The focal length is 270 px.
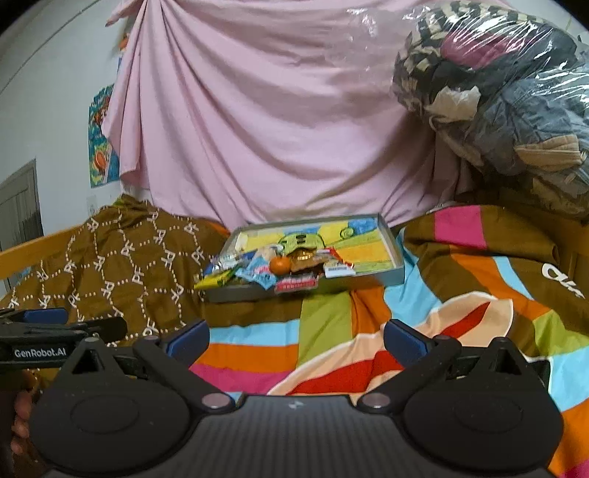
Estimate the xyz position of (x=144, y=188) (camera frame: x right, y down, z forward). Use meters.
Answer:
(-0.452, -0.198, 0.703)

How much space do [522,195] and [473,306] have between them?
27.5 cm

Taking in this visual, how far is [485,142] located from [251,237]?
554mm

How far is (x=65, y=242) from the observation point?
47.6 centimetres

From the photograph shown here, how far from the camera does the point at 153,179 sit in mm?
642

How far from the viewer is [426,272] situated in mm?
412

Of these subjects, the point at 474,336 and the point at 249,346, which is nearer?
the point at 474,336

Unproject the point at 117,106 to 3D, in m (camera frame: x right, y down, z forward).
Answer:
(-0.523, -0.435, 0.582)

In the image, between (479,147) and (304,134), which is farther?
(304,134)

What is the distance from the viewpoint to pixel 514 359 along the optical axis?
0.199 feet

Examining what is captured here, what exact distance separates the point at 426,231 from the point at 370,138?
0.959 ft

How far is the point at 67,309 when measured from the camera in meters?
0.350

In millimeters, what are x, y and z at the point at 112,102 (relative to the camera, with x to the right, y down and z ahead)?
(-547, -455, 576)

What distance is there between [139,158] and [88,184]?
33.6 centimetres

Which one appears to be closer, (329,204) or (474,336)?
(474,336)

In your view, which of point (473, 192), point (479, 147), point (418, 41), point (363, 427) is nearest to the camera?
point (363, 427)

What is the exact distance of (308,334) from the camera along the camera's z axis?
1.227ft

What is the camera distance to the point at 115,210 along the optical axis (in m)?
0.530

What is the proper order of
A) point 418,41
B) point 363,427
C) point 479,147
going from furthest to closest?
point 479,147, point 418,41, point 363,427

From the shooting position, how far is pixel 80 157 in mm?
750

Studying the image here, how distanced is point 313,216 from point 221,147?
294 mm

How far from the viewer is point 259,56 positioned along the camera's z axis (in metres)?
0.588

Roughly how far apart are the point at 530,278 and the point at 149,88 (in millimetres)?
981
